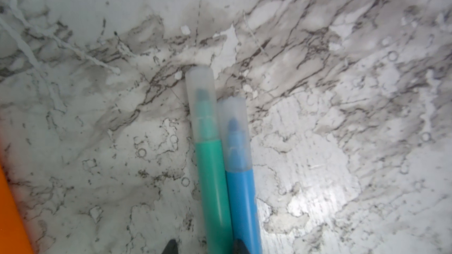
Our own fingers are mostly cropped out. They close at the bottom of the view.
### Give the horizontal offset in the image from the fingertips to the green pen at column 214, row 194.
right 6 mm

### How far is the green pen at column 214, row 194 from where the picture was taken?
95 mm

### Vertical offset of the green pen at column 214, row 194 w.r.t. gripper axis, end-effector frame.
up 24 mm

